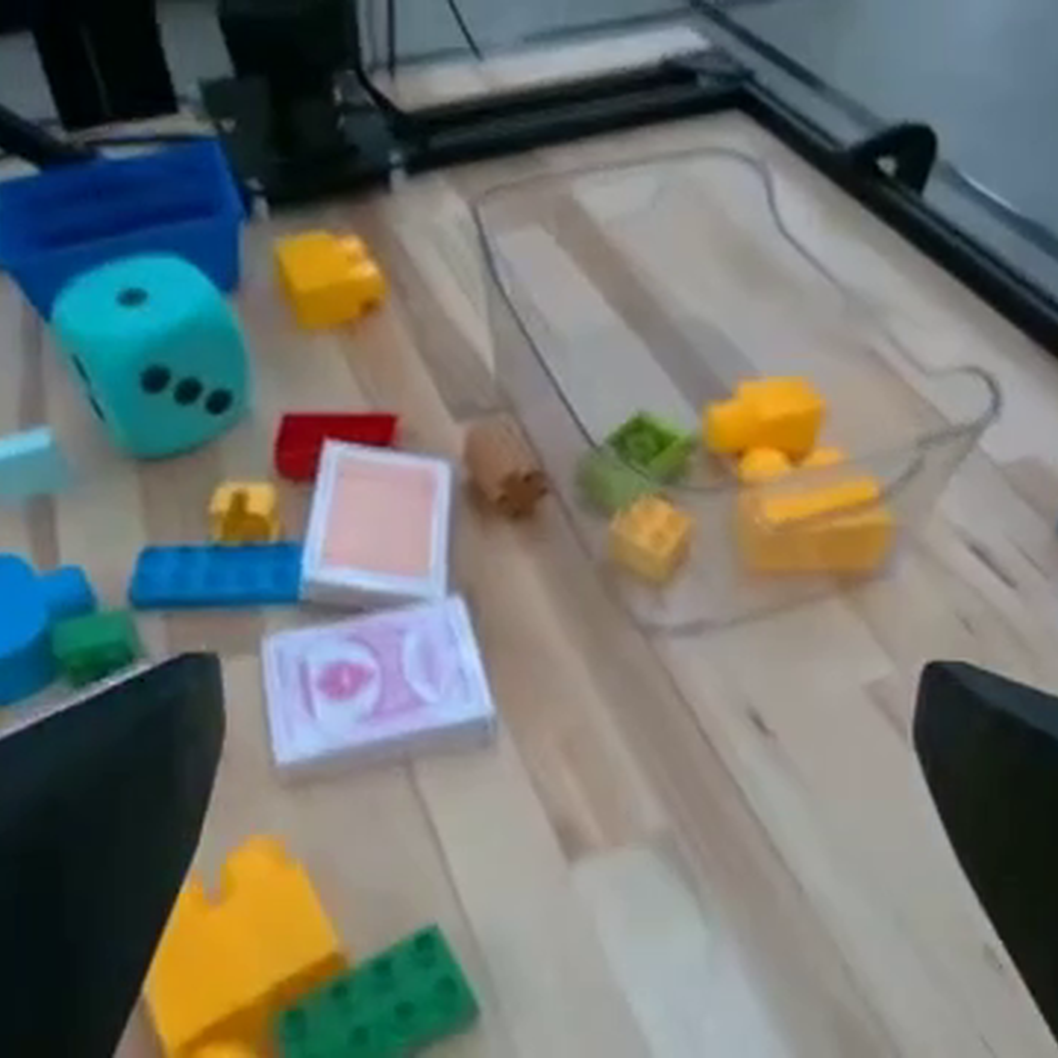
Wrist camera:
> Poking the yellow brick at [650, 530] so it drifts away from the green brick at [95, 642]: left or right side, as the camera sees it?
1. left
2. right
1. left
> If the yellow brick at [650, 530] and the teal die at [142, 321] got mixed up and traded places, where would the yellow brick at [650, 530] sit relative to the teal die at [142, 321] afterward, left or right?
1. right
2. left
2. left
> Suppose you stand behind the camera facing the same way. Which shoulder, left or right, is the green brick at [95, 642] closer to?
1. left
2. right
1. left
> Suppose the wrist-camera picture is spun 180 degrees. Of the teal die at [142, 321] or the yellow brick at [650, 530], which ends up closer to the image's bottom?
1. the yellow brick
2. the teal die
2. the teal die
